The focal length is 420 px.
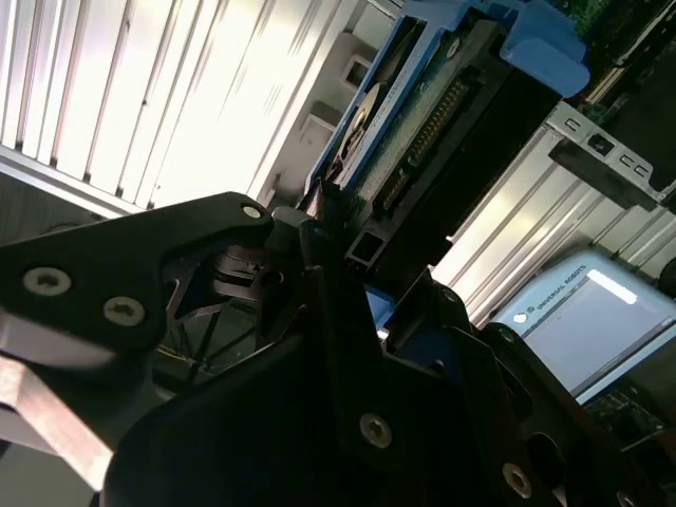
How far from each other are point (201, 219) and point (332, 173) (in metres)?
0.083

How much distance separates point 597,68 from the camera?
36.2 cm

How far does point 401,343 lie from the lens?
0.402ft

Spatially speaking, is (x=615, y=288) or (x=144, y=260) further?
(x=615, y=288)

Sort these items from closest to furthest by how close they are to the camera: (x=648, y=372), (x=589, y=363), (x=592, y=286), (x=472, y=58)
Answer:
1. (x=472, y=58)
2. (x=592, y=286)
3. (x=589, y=363)
4. (x=648, y=372)

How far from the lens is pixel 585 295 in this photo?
54.4 cm

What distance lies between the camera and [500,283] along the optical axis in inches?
22.73

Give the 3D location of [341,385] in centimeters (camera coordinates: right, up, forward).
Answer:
(0.1, -2.2, 7.0)

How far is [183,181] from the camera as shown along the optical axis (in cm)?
51.0

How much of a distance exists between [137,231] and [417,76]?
0.088 m

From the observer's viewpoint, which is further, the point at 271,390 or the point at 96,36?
the point at 96,36

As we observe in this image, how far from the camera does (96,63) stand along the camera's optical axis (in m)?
0.440

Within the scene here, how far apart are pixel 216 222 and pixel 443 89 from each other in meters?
0.063

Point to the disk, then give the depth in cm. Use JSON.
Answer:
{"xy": [407, 121], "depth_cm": 11.5}

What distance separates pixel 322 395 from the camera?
0.230 feet

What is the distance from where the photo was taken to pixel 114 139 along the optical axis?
483 millimetres

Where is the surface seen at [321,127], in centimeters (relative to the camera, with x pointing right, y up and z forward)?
(-1.5, 13.4, 45.1)

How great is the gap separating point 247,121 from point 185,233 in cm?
41.0
